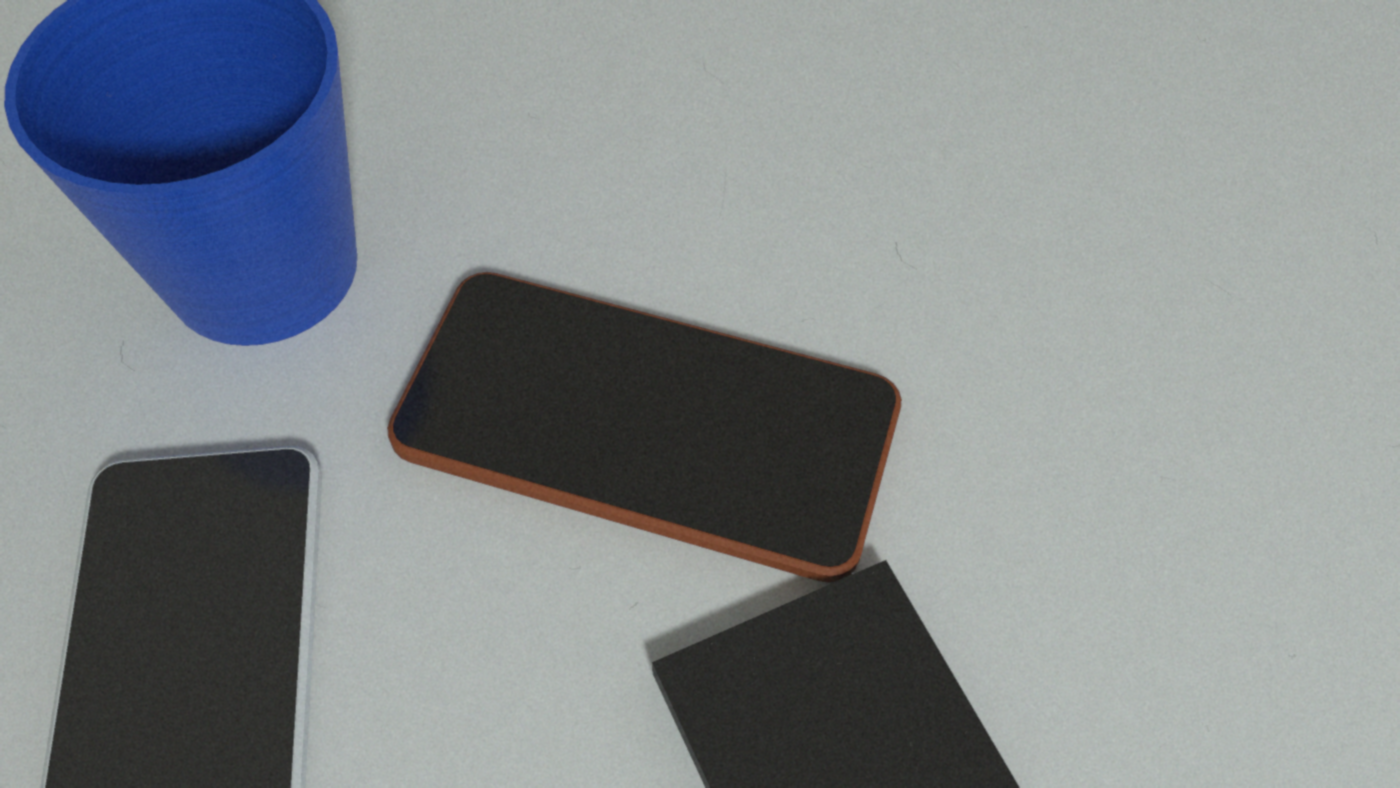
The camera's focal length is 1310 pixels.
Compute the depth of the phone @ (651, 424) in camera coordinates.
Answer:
about 0.405 metres
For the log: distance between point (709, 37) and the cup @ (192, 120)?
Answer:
about 0.192 metres
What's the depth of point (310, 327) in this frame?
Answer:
about 0.432 metres
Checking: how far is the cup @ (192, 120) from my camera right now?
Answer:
about 0.427 metres
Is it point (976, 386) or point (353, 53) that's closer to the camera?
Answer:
point (976, 386)
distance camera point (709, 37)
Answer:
about 0.506 metres
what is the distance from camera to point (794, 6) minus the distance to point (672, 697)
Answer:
about 0.157 metres
